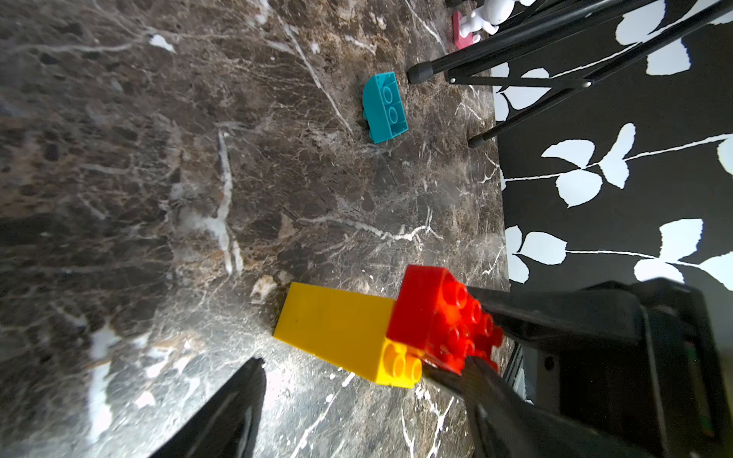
Operator: From the camera's point of view, which is nearer: the point at (471, 145) or the point at (56, 40)?
Robot: the point at (56, 40)
Operator: Identify whichever of the point at (642, 163) and the point at (550, 328) lies farther from the camera.
Robot: the point at (642, 163)
Operator: Distance of the point at (404, 355) from the lens?
Robot: 11.0 cm
Operator: Please estimate how far the point at (404, 355) lies from the point at (427, 352).
Robot: 1.9 cm
Operator: How far is it from the point at (56, 40) over to the point at (550, 328)?
Robot: 22.6 cm
Operator: Please tell me the depth of the point at (177, 174) as seen from the camera.
Robot: 12.0 cm
